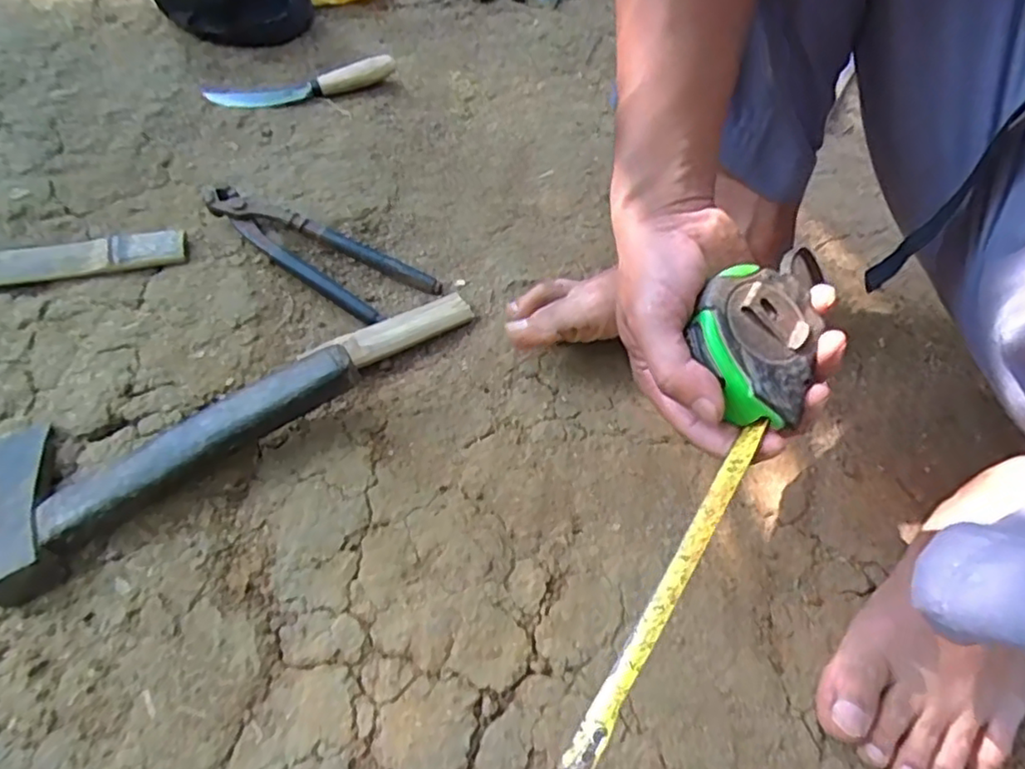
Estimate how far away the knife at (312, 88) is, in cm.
71.0
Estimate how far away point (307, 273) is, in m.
0.55
